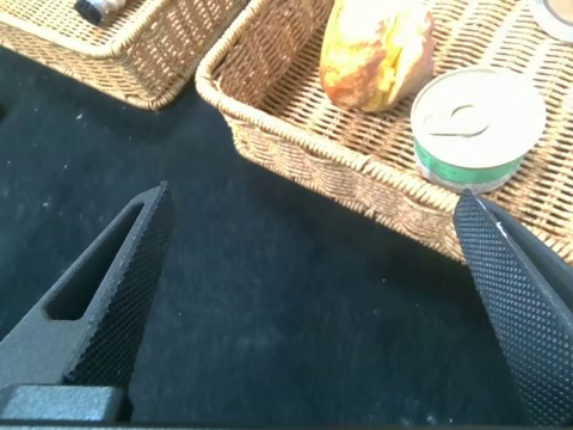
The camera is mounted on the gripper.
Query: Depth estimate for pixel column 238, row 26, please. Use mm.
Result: about 254 mm
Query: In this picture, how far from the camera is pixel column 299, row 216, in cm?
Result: about 26.3 cm
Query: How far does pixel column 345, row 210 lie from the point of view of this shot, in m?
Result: about 0.256 m
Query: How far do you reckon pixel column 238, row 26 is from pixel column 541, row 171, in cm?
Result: about 20.9 cm
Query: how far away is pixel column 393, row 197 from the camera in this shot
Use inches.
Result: about 8.2 in
